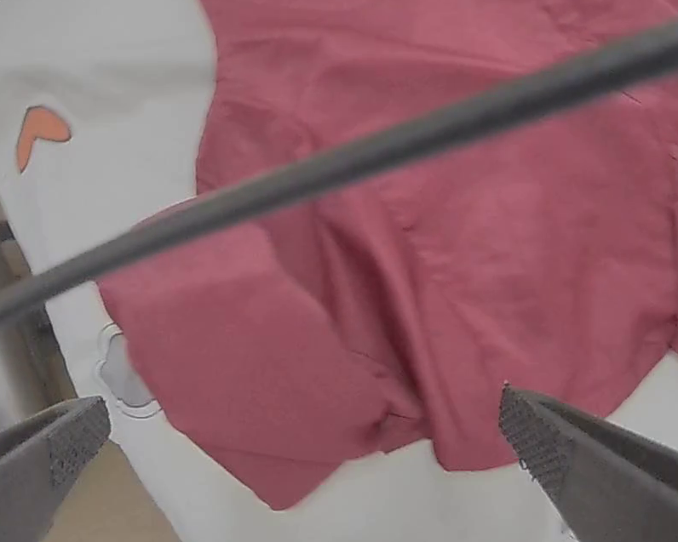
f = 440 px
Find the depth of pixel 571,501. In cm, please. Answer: about 7.4 centimetres
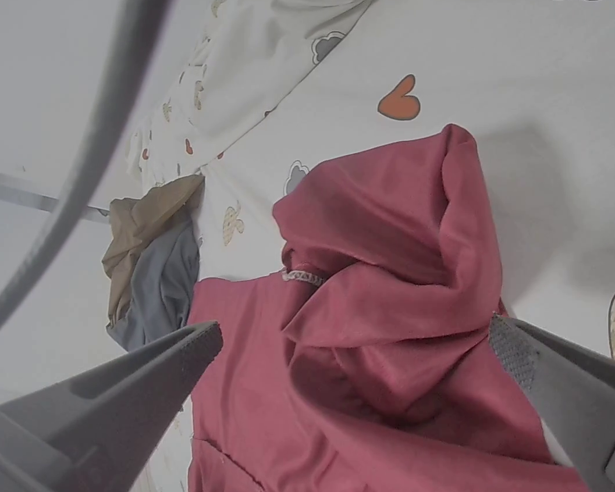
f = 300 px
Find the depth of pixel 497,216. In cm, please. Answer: about 12.8 centimetres
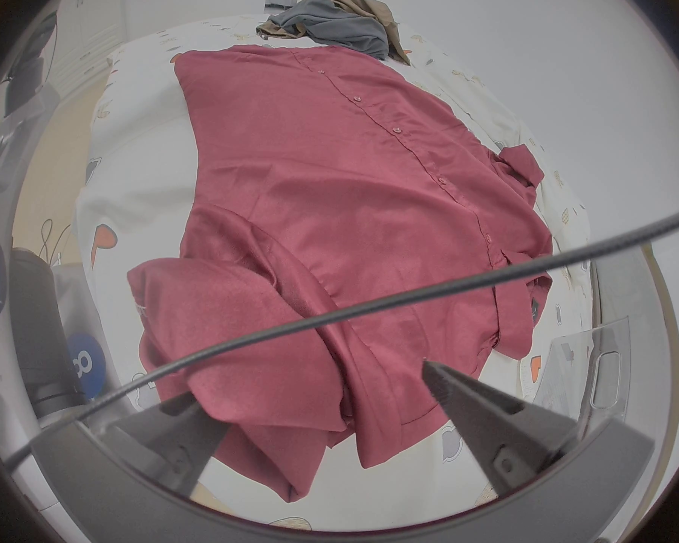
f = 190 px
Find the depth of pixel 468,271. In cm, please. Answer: about 18.1 centimetres
